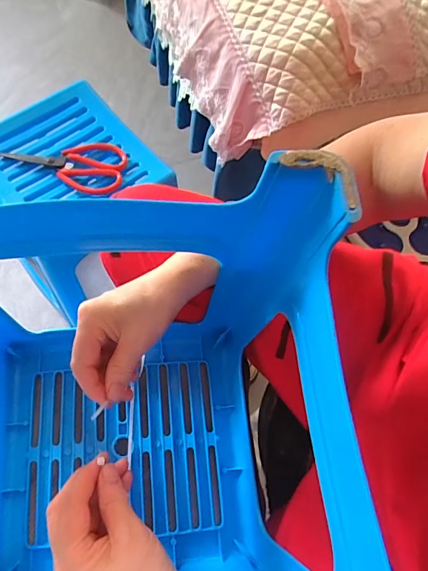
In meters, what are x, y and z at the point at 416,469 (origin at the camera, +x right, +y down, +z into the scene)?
(0.153, 0.143, 0.301)

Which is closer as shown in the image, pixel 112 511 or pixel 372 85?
pixel 112 511

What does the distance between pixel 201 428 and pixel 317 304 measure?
0.260 m

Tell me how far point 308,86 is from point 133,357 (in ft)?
1.690

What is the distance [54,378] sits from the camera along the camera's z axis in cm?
45.4

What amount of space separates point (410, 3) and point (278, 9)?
0.729ft

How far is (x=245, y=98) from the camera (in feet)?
2.141

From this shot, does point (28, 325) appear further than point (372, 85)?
Yes

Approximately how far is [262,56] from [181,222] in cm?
45.3

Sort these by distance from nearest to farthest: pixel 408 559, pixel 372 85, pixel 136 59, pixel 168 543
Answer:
pixel 408 559
pixel 168 543
pixel 372 85
pixel 136 59

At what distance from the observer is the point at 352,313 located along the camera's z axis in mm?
421

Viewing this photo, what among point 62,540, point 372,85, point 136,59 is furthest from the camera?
point 136,59

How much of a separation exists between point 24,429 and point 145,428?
145 millimetres

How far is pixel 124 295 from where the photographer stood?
0.317 metres

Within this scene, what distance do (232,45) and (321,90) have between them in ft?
0.519

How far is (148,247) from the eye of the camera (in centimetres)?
30.7

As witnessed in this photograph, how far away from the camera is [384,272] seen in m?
0.434

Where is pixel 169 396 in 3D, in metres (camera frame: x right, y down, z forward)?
(-0.057, 0.138, 0.463)

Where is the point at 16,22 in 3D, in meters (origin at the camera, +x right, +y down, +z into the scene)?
(-0.674, -0.880, 1.303)

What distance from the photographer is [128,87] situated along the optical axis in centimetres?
115.5

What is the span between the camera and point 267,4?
635 mm

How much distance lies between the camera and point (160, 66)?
92.0 cm
